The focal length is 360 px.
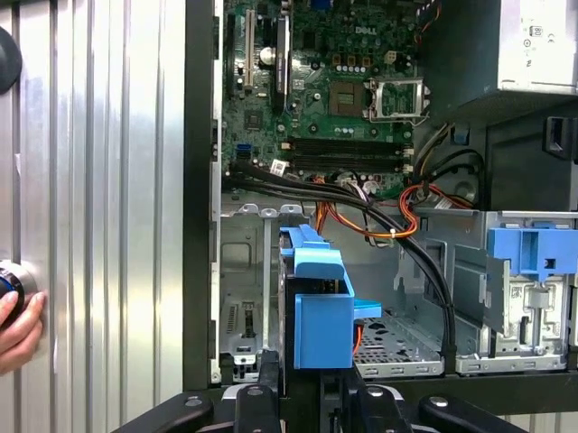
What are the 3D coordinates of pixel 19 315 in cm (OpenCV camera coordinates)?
(-30.0, 10.5, 39.3)

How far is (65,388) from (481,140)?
1.982 ft

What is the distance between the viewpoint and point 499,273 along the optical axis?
282 millimetres

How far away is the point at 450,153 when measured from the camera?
456 mm

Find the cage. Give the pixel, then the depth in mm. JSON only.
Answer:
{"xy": [244, 288], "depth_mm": 437}

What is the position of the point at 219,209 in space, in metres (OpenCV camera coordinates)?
(-0.053, -0.008, 0.271)

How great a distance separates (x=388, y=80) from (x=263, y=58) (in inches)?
5.98

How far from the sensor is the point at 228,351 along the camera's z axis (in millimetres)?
290

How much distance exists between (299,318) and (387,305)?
1.248ft

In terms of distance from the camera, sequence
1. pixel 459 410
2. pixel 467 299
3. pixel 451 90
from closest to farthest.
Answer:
pixel 459 410 < pixel 467 299 < pixel 451 90

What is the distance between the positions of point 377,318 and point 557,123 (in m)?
0.27

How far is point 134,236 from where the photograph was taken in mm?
421

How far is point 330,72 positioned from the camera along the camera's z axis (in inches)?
16.72

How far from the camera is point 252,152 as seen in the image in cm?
41.7

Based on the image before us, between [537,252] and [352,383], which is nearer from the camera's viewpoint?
[352,383]

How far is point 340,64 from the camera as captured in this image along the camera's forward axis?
0.43 meters

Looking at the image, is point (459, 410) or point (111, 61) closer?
point (459, 410)

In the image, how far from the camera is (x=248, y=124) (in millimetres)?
415
